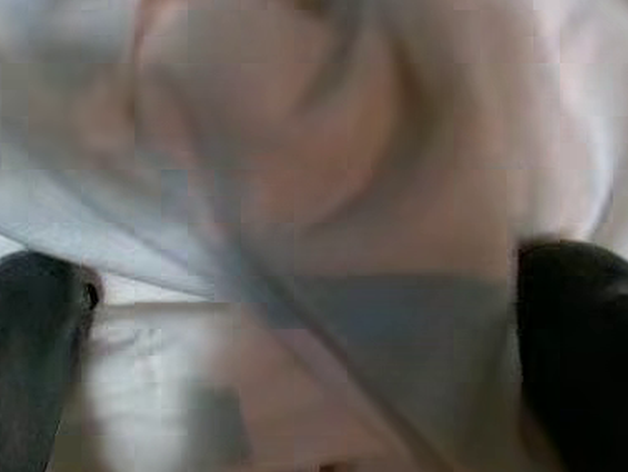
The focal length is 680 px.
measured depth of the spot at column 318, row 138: 3.4 in.
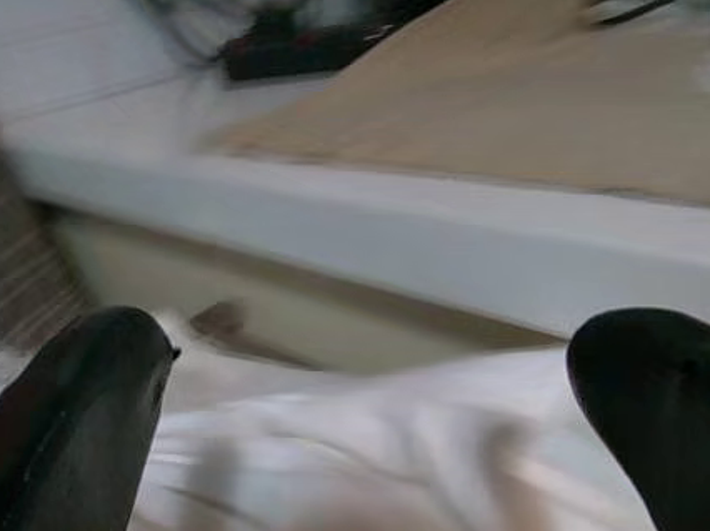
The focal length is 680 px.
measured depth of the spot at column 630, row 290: 8.0 in.
